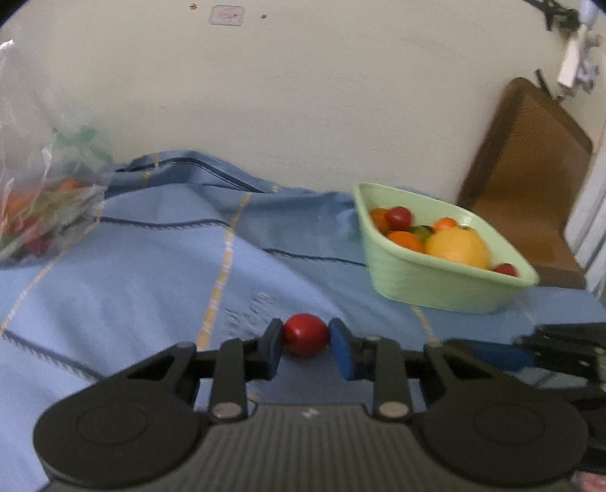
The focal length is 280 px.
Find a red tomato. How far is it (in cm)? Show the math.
Pixel: (306, 332)
Opposite edges: (306, 313), (306, 355)
Size in pixels = 355 − 313 = 42 px
True size ≈ 2.2 cm
Depth = focal length × true size / size in pixels = 280 × 2.2 / 42 = 14.7 cm
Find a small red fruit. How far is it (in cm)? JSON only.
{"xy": [398, 217], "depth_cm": 28.1}
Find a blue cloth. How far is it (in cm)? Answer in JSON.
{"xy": [135, 289], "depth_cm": 17.0}
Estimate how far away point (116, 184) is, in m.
0.250
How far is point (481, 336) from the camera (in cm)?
19.9
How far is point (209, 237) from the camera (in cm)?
22.8
